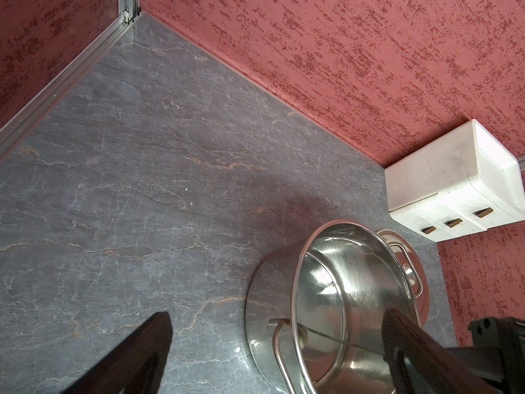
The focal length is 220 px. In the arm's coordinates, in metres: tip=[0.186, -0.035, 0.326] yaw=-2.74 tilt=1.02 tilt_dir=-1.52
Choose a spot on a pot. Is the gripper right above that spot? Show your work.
Pot: pixel (271, 283)
Where the gripper would land: (175, 315)
Gap right in the image: about 0.120 m
Gap up in the image: about 0.041 m
Image right, in the arm's axes = (cos(yaw), sin(yaw)) = (cos(-2.74), sin(-2.74)) = (-0.920, -0.391)
Image up, in the arm's axes = (-sin(yaw), cos(yaw)) = (0.391, -0.920)
Move = gap right * image right + gap up * image up = 0.120 * (-0.920, -0.391) + 0.041 * (0.391, -0.920) = (-0.094, -0.085) m
New position = tip + move = (0.186, -0.035) + (-0.094, -0.085) = (0.092, -0.120) m
Length of the move = sqrt((-0.094)^2 + (-0.085)^2) = 0.127 m
Lined up (within 0.02 m)? 0.127 >= 0.02, so no
